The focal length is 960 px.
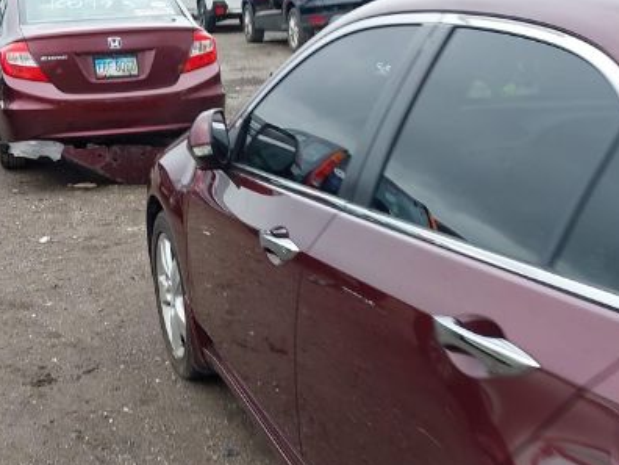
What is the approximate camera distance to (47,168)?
8818 millimetres

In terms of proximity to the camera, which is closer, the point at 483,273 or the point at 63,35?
the point at 483,273

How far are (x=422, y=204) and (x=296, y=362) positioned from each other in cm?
66

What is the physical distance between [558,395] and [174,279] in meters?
2.85

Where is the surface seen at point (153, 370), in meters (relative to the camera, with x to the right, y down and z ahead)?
(-0.72, 0.64, 4.42)

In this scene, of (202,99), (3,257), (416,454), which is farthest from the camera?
(202,99)

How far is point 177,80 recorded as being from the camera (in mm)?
7610

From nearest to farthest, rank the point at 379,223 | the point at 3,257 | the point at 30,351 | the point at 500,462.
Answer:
the point at 500,462 < the point at 379,223 < the point at 30,351 < the point at 3,257

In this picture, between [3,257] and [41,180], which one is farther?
[41,180]

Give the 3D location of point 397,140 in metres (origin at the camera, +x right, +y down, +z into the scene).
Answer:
(0.22, -0.23, 2.44)

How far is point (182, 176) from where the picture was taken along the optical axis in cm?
392

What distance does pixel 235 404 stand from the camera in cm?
403

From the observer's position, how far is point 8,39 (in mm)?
7560

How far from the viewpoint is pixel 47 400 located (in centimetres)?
415

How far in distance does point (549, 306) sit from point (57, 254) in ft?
16.5

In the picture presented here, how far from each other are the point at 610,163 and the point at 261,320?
4.63 ft

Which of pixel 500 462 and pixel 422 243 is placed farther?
pixel 422 243

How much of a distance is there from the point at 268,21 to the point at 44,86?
32.3ft

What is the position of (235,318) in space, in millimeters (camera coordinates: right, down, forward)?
(-253, 293, 3252)

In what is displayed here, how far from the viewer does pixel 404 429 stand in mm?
2037

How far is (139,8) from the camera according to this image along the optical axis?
8.13 metres

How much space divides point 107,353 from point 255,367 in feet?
5.74

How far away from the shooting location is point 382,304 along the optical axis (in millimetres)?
2134
